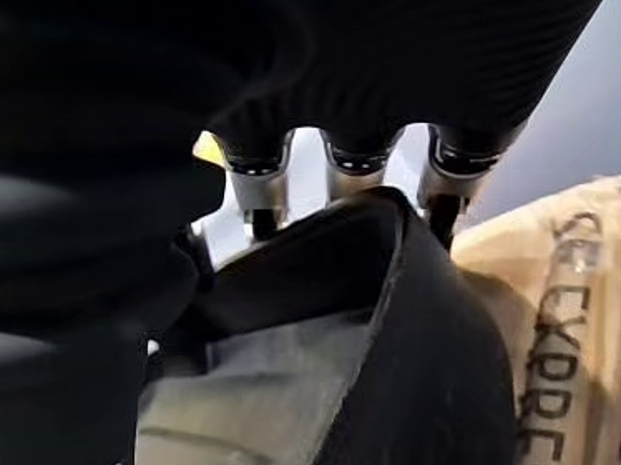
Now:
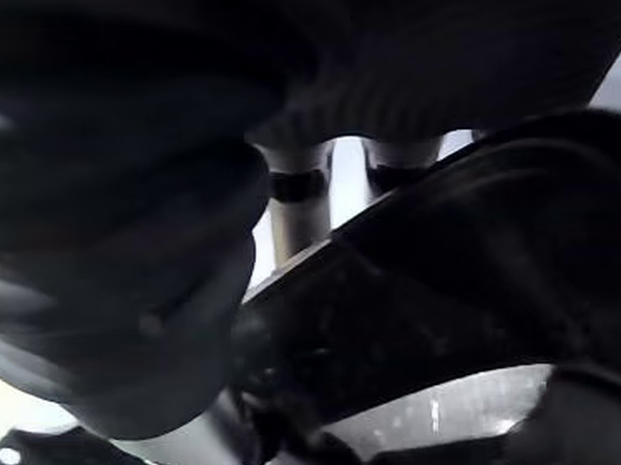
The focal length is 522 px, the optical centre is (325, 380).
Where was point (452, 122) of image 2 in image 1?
on the gripper
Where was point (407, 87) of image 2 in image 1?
on the gripper
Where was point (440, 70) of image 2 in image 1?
on the gripper
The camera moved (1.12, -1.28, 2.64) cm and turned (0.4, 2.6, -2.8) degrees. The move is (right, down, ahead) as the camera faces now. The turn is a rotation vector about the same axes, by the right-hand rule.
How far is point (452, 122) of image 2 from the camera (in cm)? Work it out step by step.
Match in image 1: it moves with the camera, so can't triangulate
Depth by eye ≈ 8.9 cm
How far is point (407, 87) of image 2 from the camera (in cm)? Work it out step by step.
Match in image 1: it moves with the camera, so can't triangulate
Depth by eye ≈ 7.7 cm
